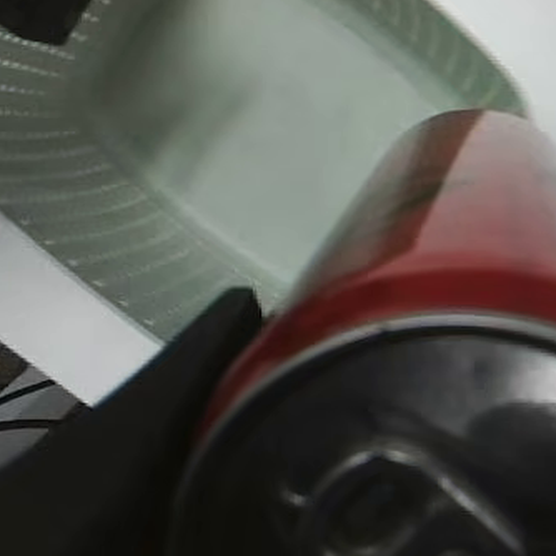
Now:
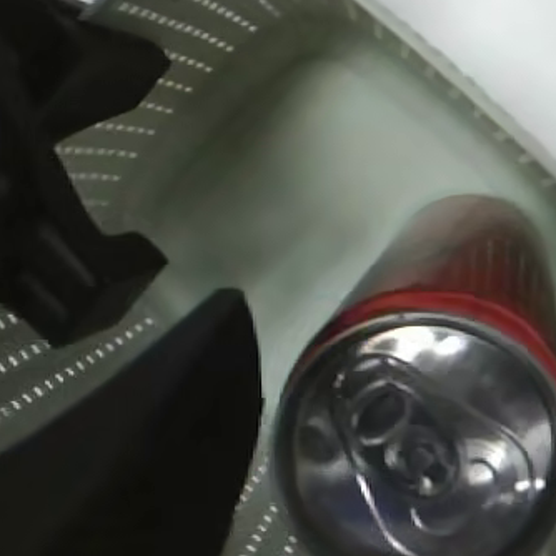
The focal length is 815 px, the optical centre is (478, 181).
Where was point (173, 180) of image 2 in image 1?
[103, 77]
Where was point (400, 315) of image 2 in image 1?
moved
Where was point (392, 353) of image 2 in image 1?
moved
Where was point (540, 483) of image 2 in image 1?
moved
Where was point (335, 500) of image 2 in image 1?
moved
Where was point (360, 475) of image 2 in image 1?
moved
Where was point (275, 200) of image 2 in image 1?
[186, 86]
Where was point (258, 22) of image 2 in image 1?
out of view
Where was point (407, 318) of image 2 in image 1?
moved
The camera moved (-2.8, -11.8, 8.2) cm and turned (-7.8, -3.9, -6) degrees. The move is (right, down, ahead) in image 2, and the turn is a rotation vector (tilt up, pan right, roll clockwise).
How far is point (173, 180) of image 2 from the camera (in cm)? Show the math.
Match in image 1: (103, 77)
Lens distortion: small
Without the rotation = (103, 77) rotated by (7.8, 3.9, 6) degrees = (177, -70)
Shift in y = -70 - 180 = -250 px
Pixels from centre = -70 - 181 = -251 px
Depth = (focal length * move down - pixels from centre * move ahead) / shift = (815 * (-11.8) - (-251) * 8.2) / (-250) = (-9617 - (-2058.2)) / (-250) = -7558.8 / (-250) = 30.2 cm
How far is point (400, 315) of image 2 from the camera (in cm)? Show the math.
Match in image 1: it moved, so can't triangulate
Depth ~ 11.7 cm
